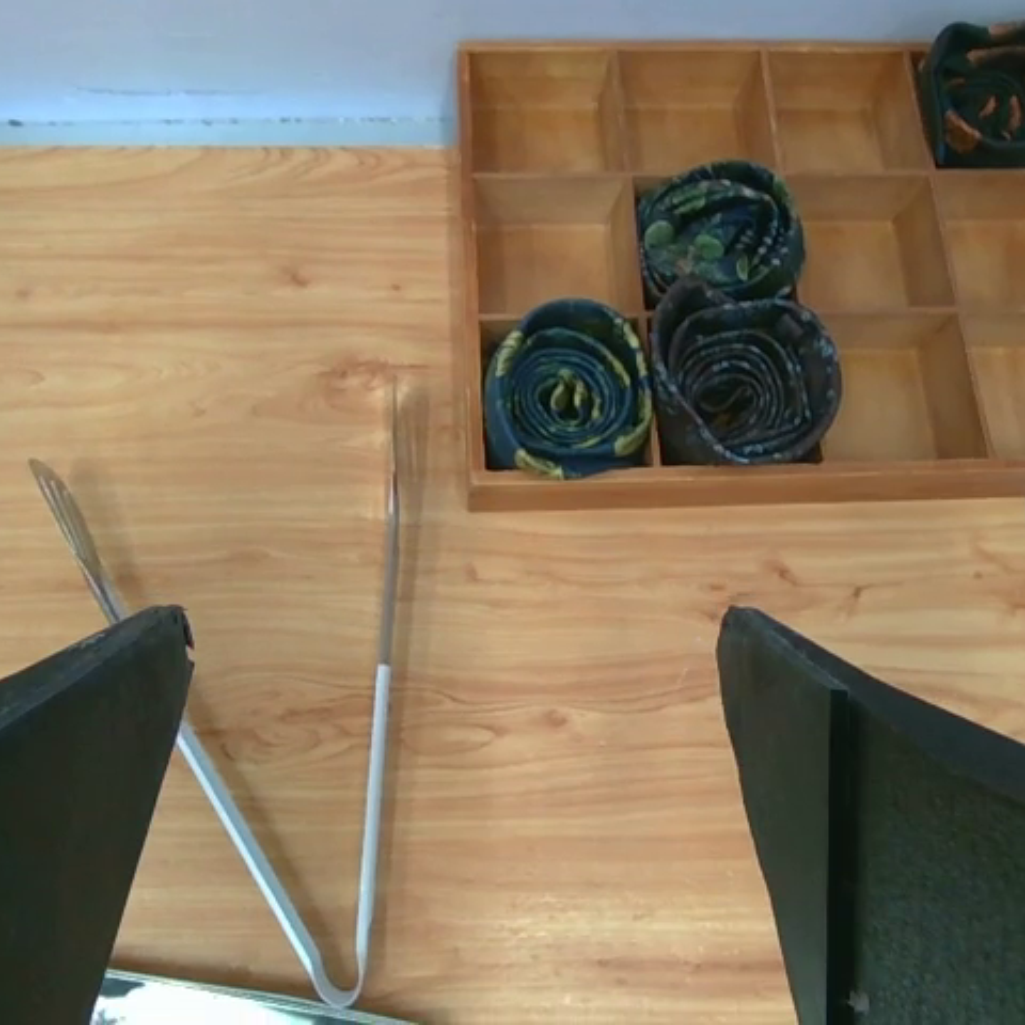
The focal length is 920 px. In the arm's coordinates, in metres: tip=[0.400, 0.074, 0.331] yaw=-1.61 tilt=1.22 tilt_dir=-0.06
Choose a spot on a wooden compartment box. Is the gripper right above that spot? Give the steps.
Wooden compartment box: at (957, 282)
Spot straight below the gripper: (452, 770)
Error right in the image: about 0.262 m
Error up in the image: about 0.242 m
Image right, in the arm's axes = (cos(yaw), sin(yaw)) = (cos(-1.61), sin(-1.61)) = (-0.039, -0.999)
Image up, in the arm's axes = (-sin(yaw), cos(yaw)) = (0.999, -0.039)
Move = error right * image right + error up * image up = 0.262 * (-0.039, -0.999) + 0.242 * (0.999, -0.039) = (0.232, -0.271) m
Goal = tip + move = (0.400, 0.074) + (0.232, -0.271) = (0.632, -0.197) m
Distance to move = sqrt(0.232^2 + (-0.271)^2) = 0.357 m
Lined up (within 0.02 m)? 0.357 >= 0.02, so no
